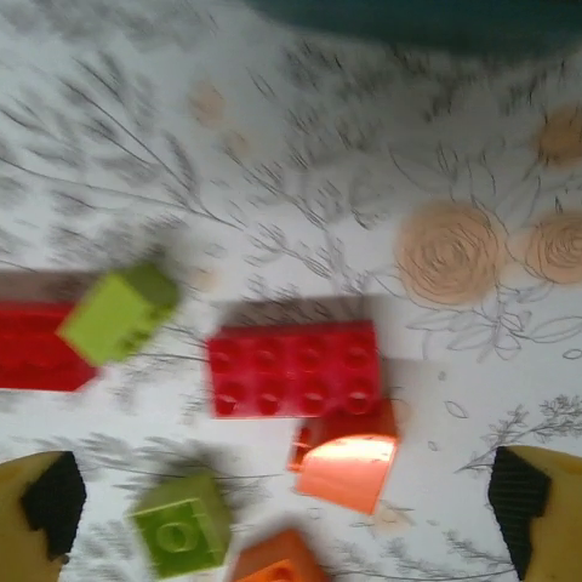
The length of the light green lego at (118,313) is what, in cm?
It comes to about 4.5 cm.
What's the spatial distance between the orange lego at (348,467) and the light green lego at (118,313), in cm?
The distance is about 9.6 cm.
